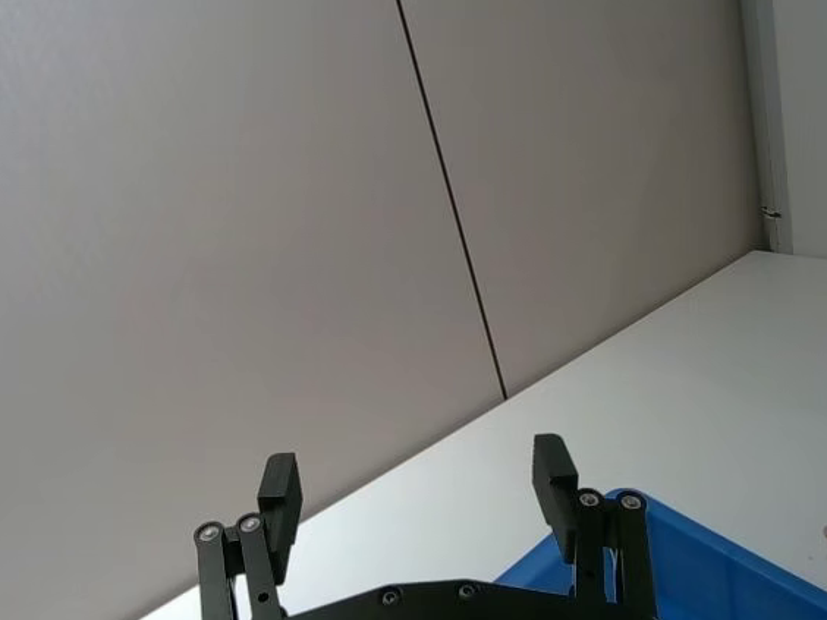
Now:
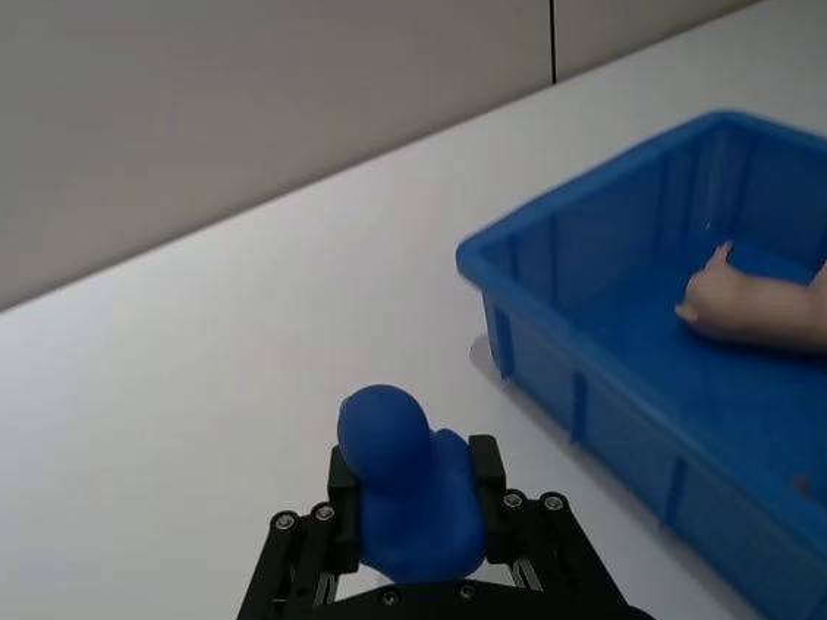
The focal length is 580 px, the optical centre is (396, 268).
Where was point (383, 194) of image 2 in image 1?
[354, 544]
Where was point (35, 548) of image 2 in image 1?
out of view
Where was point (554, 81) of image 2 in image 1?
[505, 396]
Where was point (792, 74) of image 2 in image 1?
[704, 383]
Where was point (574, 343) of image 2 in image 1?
out of view
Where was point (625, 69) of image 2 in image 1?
[565, 381]
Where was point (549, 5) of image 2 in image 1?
[488, 339]
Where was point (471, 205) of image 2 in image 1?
[432, 557]
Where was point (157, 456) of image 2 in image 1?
out of view
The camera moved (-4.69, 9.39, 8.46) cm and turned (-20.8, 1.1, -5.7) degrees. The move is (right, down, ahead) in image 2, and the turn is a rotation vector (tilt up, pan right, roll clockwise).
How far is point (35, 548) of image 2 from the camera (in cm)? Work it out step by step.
Match in image 1: out of view, so can't triangulate
Depth by eye ≈ 24.7 cm
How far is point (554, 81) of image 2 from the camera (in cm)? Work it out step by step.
Match in image 1: (505, 396)
Lens distortion: small
Corrected for the turn = (505, 396) rotated by (20.8, -1.1, 5.7) degrees = (489, 193)
Parallax in y = 193 − 81 = 112 px
Pixels from centre = 193 − 268 = -75 px
Depth = (focal length × move down − pixels from centre × move ahead) ÷ parallax = (580 × 9.39 − (-75) × 8.46) ÷ 112 = (5446.2 − (-634.5)) ÷ 112 = 6080.7 ÷ 112 = 54.3 cm
